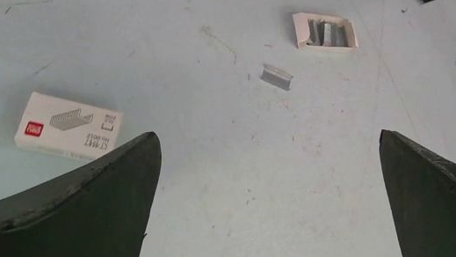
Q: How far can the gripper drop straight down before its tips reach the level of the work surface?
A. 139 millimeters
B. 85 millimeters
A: A
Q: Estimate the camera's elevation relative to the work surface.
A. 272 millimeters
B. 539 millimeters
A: A
